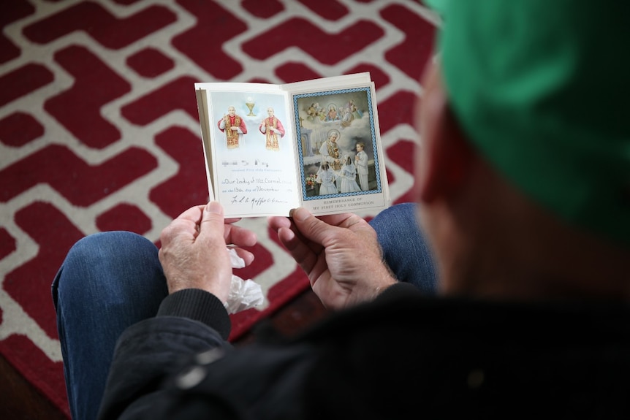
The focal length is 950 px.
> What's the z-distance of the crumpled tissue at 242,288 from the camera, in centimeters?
94.7 centimeters
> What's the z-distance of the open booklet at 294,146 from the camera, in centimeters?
99.5 centimeters
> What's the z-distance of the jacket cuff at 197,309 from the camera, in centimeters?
82.8 centimeters
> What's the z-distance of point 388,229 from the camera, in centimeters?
98.3 centimeters
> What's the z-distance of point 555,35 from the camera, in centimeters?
56.6 centimeters
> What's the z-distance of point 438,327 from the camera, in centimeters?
59.7 centimeters
